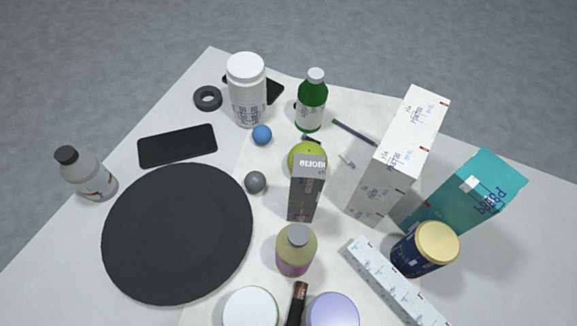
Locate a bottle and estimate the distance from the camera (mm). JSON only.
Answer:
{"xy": [311, 102], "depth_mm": 597}

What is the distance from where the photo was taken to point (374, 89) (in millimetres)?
1915

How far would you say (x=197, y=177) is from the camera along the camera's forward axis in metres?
0.609

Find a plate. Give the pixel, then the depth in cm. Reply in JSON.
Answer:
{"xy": [176, 233], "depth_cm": 55.9}

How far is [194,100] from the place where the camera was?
27.43 inches

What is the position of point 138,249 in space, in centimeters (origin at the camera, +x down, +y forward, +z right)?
(15.1, 54.2, -26.0)

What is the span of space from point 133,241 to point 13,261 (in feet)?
0.646

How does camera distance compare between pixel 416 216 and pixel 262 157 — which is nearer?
pixel 416 216

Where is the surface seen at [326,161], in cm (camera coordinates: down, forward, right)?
(-0.3, 59.2, 7.3)

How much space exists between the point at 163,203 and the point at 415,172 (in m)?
0.443

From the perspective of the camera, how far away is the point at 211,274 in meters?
0.520

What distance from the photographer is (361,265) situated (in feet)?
1.671

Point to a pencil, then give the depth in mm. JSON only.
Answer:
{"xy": [354, 132], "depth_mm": 682}

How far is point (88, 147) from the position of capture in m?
1.619

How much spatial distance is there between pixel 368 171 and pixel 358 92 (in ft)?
1.185

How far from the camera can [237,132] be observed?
682 mm

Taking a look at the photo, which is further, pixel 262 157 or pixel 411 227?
pixel 262 157

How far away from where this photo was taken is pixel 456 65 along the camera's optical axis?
2054 mm

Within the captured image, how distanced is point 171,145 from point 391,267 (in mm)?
481
